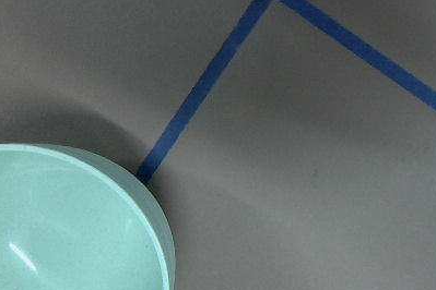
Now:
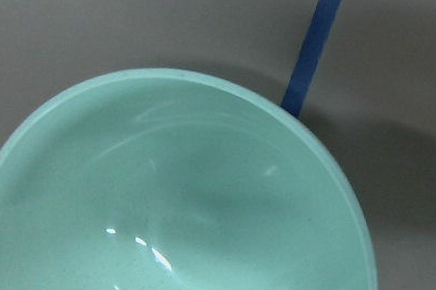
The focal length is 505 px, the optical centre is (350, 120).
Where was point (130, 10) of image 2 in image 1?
[38, 42]
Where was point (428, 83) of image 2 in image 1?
[249, 154]
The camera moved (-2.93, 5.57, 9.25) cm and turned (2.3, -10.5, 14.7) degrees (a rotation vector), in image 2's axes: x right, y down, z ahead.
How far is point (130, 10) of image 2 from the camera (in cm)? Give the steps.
In image 1: (38, 42)
Lens distortion: small
With the camera's turn undone = (38, 42) rotated by (-2.3, 10.5, -14.7) degrees = (148, 131)
Shift in y = 131 - 10 = 121 px
Pixels from centre = 131 - 120 = 11 px
Depth = (focal length · move down - pixels from centre · move ahead) / shift = (505 · 5.57 - 11 · 9.25) / 121 = (2812.85 - 101.75) / 121 = 2711.1 / 121 = 22.4 cm
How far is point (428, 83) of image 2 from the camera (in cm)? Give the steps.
In image 1: (249, 154)
Lens distortion: small
With the camera's turn undone = (249, 154) rotated by (-2.3, 10.5, -14.7) degrees = (356, 186)
Shift in y = 186 - 83 = 103 px
Pixels from centre = 186 - 120 = 66 px
Depth = (focal length · move down - pixels from centre · move ahead) / shift = (505 · 5.57 - 66 · 9.25) / 103 = (2812.85 - 610.5) / 103 = 2202.35 / 103 = 21.4 cm
